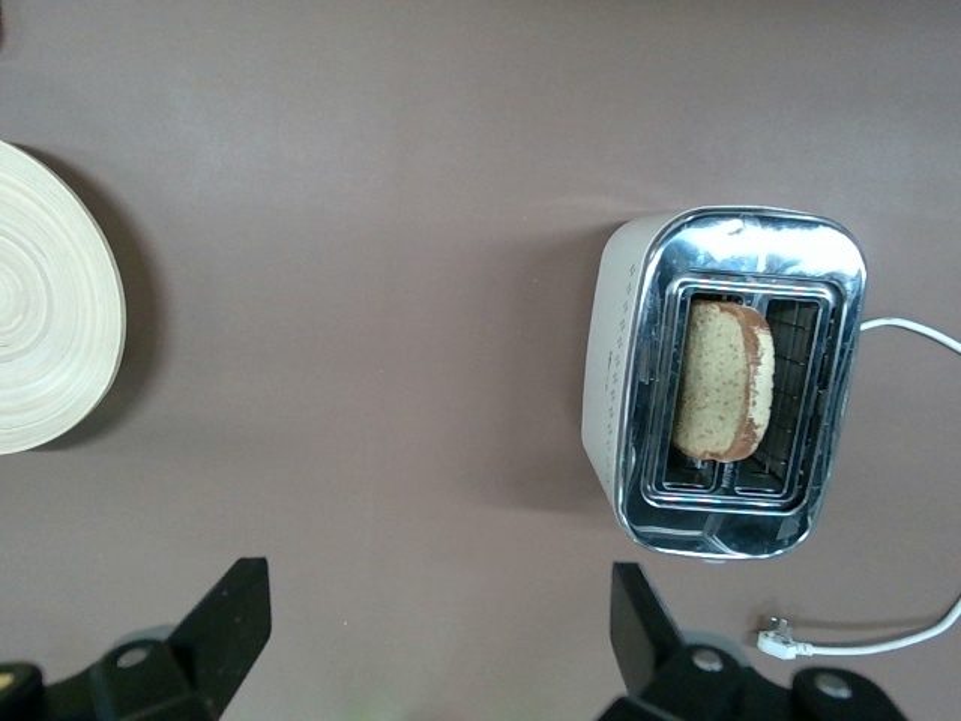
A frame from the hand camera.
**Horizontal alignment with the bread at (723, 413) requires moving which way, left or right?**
right

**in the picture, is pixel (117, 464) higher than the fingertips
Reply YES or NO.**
YES

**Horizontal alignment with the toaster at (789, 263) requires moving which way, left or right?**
right

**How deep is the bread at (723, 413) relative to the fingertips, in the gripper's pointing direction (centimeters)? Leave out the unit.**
21

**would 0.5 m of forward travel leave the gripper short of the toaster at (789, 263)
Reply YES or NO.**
NO

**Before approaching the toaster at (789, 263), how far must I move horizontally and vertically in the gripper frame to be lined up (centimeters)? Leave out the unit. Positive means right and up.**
[21, 10]

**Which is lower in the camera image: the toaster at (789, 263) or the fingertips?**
the fingertips

